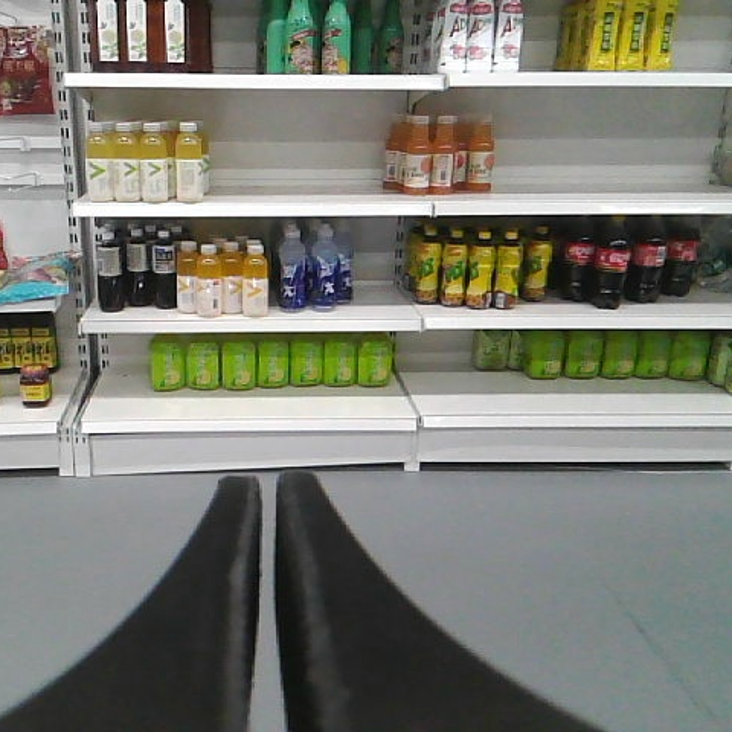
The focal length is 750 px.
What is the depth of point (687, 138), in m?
2.128
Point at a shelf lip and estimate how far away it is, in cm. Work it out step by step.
Position in the image: (235, 83)
Opposite edges: (64, 82), (446, 82)
Apparent span = 446 - 64 = 382 px
True span ≈ 87.4 cm
Distance from the camera = focal length * true span / apparent span = 750 * 87.4 / 382 = 171.6 cm
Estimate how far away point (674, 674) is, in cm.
136.4
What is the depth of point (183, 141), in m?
1.791
